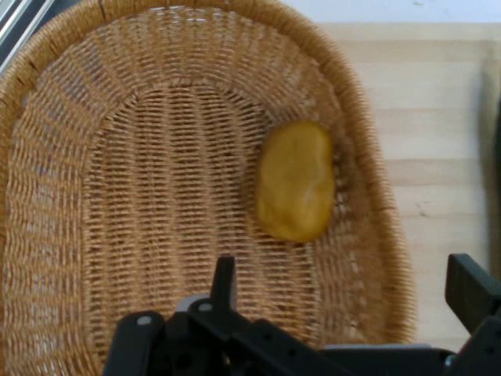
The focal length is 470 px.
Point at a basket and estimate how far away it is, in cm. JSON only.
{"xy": [55, 197], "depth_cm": 36.1}
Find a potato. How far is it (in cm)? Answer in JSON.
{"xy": [297, 180], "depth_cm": 32.4}
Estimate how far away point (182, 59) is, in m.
0.41
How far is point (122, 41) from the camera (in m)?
0.39
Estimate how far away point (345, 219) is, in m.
0.35
